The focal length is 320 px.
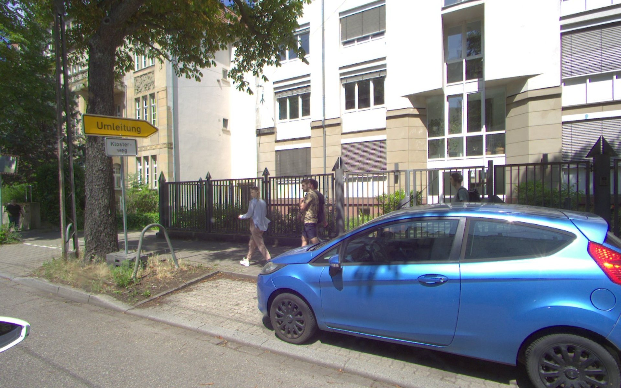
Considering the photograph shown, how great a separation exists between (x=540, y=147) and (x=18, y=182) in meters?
26.7

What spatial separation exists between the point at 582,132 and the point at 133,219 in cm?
2006

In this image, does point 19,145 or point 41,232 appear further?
point 19,145

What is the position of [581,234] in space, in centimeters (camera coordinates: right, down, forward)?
(207, 26, 244)

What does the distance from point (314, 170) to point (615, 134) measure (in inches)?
434

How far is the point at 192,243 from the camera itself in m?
10.3

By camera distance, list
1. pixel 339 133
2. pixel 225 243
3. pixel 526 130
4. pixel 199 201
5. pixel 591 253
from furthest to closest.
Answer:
pixel 339 133 → pixel 199 201 → pixel 526 130 → pixel 225 243 → pixel 591 253

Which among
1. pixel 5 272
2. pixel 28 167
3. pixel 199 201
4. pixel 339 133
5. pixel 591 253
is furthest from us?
pixel 28 167

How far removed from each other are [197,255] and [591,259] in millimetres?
7624

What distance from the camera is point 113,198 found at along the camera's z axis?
21.7 feet

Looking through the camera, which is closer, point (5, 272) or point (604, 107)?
point (5, 272)

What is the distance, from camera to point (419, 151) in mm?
13433

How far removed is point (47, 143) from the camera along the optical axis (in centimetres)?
1728

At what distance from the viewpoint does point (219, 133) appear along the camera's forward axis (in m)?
24.8

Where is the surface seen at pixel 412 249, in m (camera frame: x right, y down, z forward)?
(1.35, 0.63, 4.22)

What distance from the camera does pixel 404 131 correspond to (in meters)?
13.4

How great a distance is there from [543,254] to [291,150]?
14.3 meters

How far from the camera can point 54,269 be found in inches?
254

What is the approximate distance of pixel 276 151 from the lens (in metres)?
16.7

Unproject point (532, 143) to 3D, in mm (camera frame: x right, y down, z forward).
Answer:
(7877, -1942, 11305)

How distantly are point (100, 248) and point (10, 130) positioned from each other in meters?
13.4

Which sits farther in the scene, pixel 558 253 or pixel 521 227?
pixel 521 227

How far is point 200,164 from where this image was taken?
911 inches
